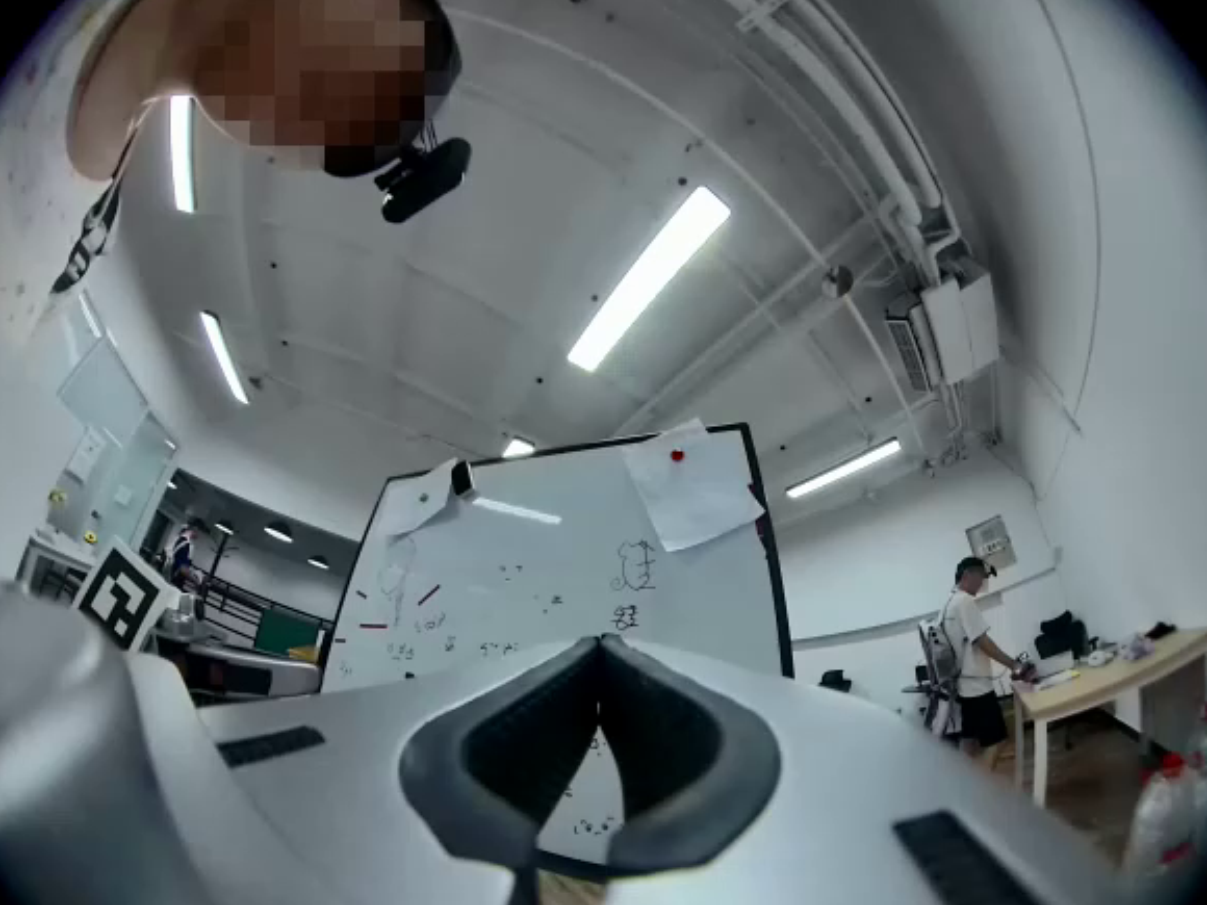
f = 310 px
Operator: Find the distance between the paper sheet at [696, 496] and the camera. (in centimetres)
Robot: approx. 64.4 cm
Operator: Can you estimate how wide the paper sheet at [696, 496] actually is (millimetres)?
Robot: approx. 202 mm
